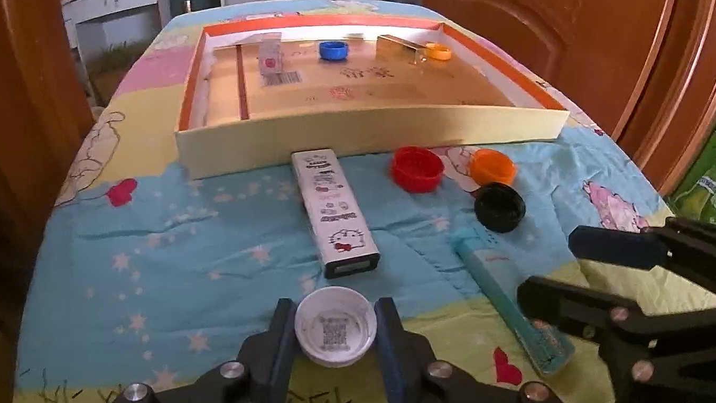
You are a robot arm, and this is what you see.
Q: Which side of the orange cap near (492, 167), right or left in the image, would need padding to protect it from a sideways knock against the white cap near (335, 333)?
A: left
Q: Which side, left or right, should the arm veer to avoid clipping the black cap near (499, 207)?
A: left
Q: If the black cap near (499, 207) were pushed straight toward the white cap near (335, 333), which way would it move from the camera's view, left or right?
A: left
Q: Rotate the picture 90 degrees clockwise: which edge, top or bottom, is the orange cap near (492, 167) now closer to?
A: bottom
